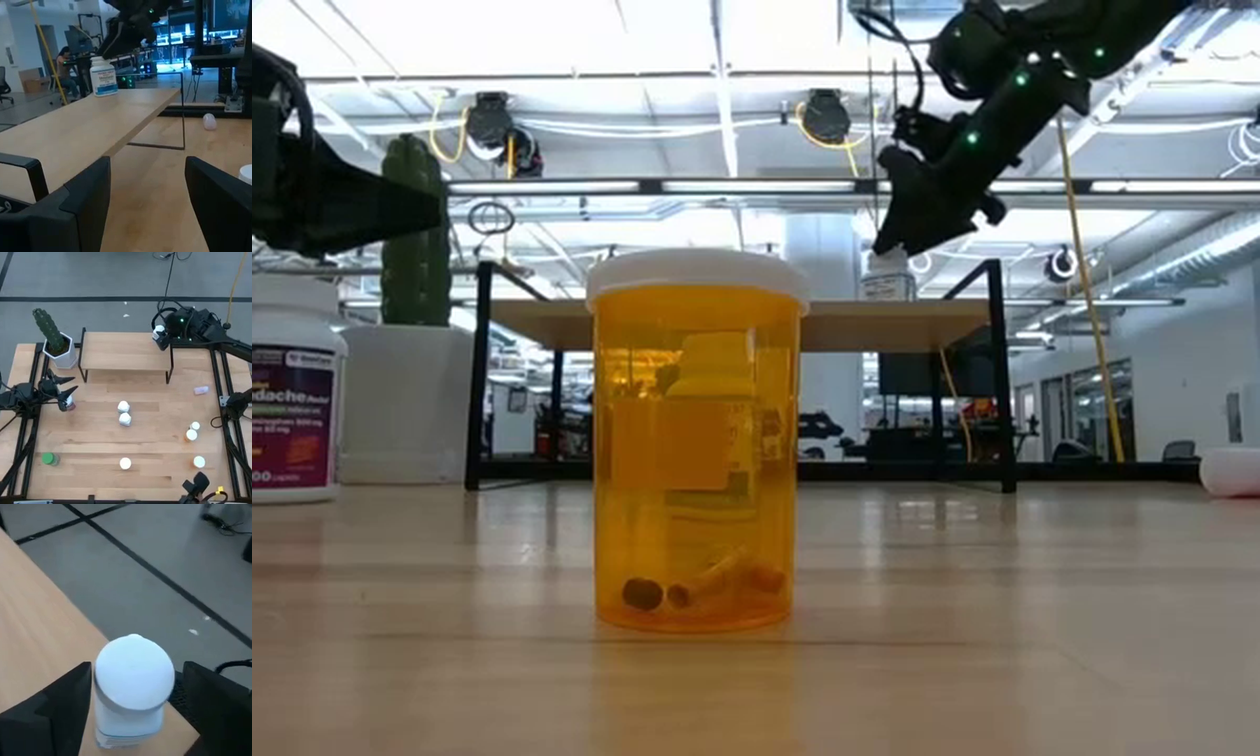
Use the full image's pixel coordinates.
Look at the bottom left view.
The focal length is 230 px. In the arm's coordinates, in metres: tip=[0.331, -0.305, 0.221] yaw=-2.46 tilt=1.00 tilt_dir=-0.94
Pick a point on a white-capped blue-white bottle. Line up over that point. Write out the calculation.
White-capped blue-white bottle: at (133, 687)
Going straight down, the gripper lands at: (136, 670)
Error right in the image ≈ -0.002 m
Error up in the image ≈ -0.009 m
Image right, in the arm's axes = (cos(yaw), sin(yaw)) = (cos(-2.46), sin(-2.46)) = (-0.777, -0.630)
Image up, in the arm's axes = (-sin(yaw), cos(yaw)) = (0.630, -0.777)
Move = error right · image right + error up · image up = -0.002 · (-0.777, -0.630) + (-0.009) · (0.630, -0.777) = (-0.004, 0.008) m
Target = tip + move = (0.331, -0.305) + (-0.004, 0.008) = (0.327, -0.297) m
Distance to move = √((-0.004)² + 0.008²) = 0.009 m
Already lined up (within 0.02 m)? 0.009 < 0.02, so yes
